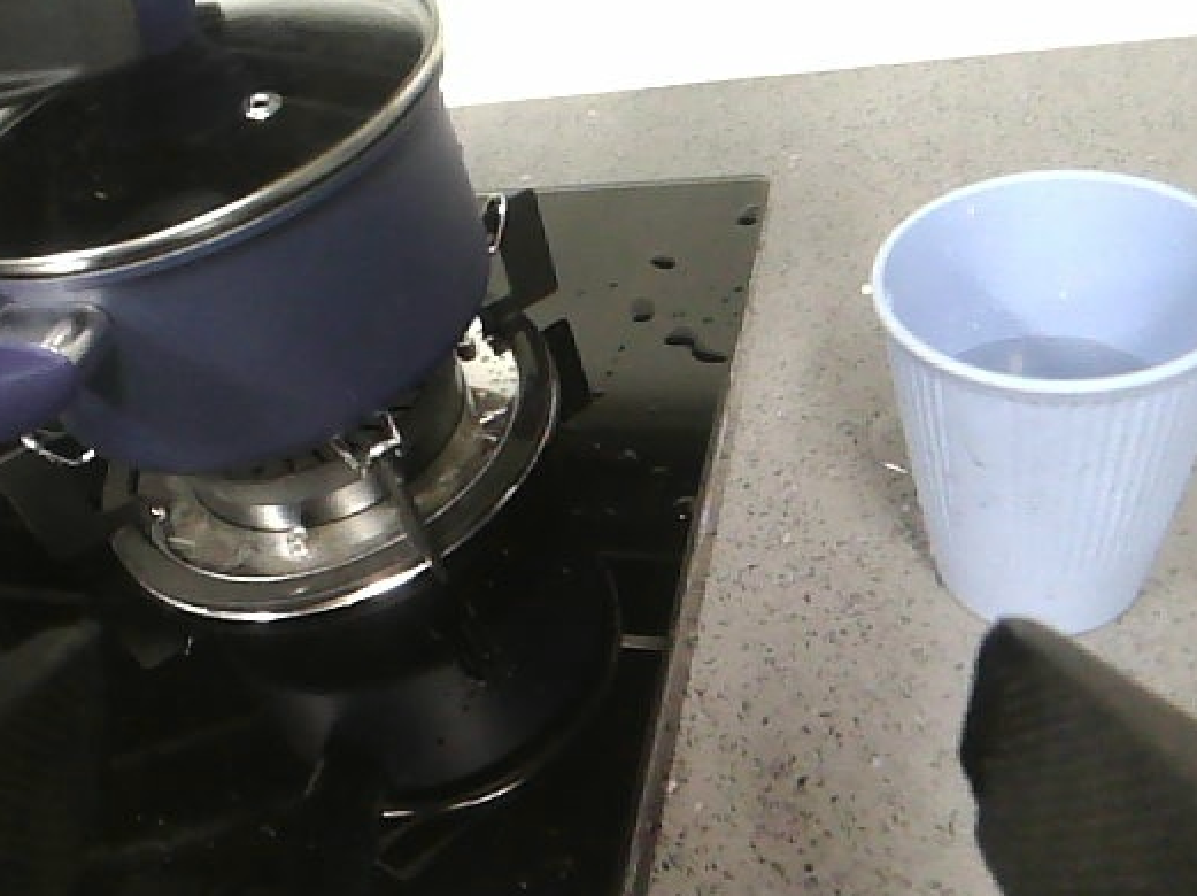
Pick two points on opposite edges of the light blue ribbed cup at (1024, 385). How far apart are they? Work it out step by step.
Actual size: about 11.9 cm
Endpoints: (944, 582), (1111, 176)
Size in pixels = sqrt((1111 - 944)^2 + (582 - 176)^2) = 439 px
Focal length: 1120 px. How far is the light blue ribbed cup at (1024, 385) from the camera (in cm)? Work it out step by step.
Distance = focal length * actual size / size in pixels = 1120 * 11.9 / 439 = 30.4 cm
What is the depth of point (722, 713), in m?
0.322
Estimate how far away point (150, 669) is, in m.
0.378
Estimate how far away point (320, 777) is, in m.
0.328
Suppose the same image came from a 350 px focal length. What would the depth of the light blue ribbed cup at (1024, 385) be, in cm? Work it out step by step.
Distance = focal length * actual size / size in pixels = 350 * 11.9 / 439 = 9.5 cm
